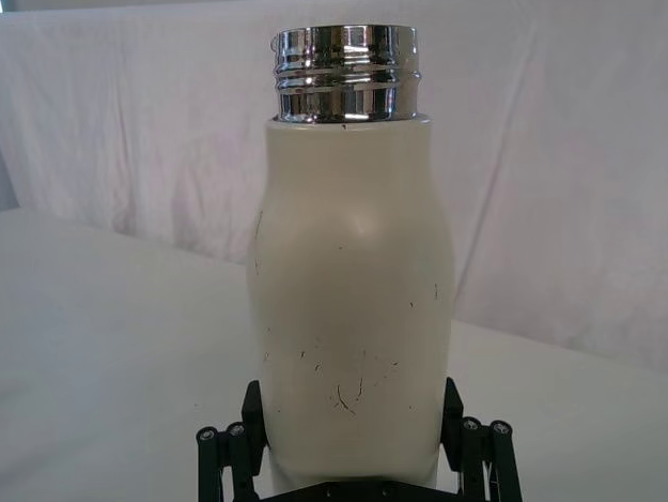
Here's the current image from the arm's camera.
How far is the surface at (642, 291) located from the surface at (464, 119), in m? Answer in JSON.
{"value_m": 0.23}

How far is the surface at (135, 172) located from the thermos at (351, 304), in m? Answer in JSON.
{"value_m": 0.64}

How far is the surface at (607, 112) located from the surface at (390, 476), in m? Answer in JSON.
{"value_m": 0.37}

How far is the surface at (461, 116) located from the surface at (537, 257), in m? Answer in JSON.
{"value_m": 0.16}

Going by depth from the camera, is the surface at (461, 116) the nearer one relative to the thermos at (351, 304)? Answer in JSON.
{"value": false}

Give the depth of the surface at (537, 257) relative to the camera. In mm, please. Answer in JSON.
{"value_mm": 421}

